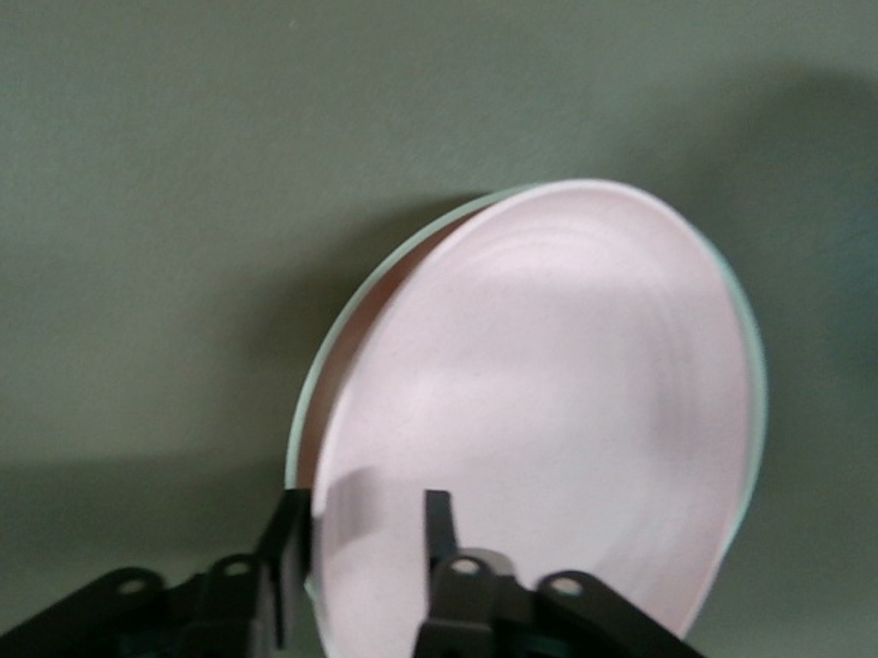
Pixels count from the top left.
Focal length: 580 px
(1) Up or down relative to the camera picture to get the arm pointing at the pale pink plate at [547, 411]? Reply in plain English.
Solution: As shown by the wrist cam, the gripper reaches the pale pink plate at [547, 411] in aim by moving up.
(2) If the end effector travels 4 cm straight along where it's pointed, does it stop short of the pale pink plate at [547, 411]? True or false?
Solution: True
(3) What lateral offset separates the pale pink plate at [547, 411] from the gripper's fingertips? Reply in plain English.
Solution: Measured sideways from the fingers, the position of the pale pink plate at [547, 411] is 6.3 cm to the right.
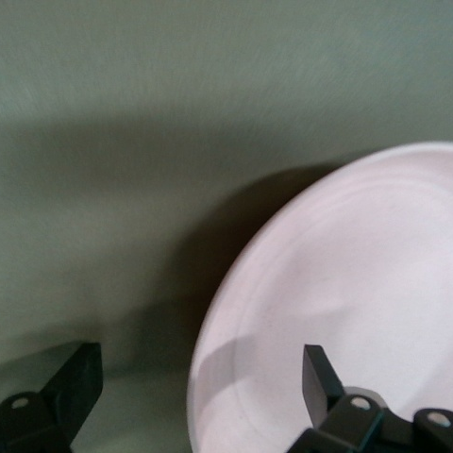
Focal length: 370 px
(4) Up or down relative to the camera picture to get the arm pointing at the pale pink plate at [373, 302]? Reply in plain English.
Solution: As shown by the wrist cam, the gripper reaches the pale pink plate at [373, 302] in aim by moving up.
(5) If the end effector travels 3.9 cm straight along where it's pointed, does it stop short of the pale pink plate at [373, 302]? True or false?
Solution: False
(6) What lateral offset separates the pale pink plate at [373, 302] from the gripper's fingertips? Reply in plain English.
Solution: Measured sideways from the fingers, the position of the pale pink plate at [373, 302] is 8.7 cm to the right.
